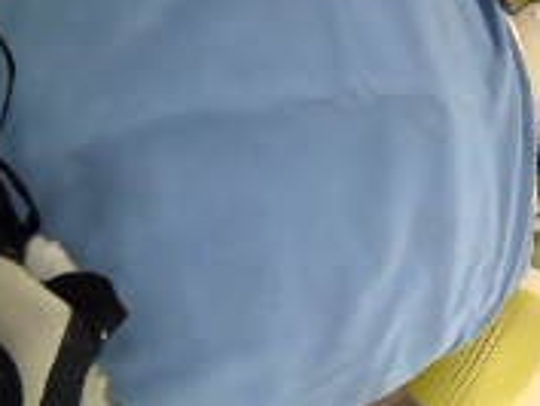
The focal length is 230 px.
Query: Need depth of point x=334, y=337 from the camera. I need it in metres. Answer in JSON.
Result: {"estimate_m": 0.128}
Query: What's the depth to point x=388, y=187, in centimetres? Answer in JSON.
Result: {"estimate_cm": 12.8}
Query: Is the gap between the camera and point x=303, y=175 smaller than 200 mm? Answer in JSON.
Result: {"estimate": true}
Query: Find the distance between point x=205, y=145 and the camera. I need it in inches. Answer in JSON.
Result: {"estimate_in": 4.2}
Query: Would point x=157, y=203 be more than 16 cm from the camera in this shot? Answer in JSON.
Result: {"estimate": false}
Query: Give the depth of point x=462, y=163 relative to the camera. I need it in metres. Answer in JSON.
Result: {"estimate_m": 0.143}
